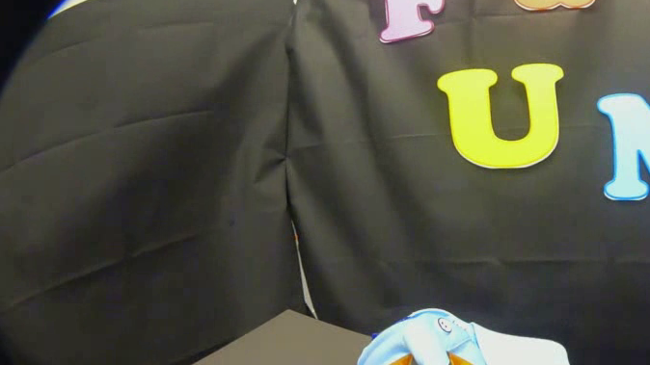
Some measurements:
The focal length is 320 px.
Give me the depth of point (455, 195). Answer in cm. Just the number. 76.4
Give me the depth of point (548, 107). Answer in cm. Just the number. 60.3
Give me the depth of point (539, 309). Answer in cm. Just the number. 61.4
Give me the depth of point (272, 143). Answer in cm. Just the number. 96.2
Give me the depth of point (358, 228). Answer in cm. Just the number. 90.1
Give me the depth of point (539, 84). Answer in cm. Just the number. 61.3
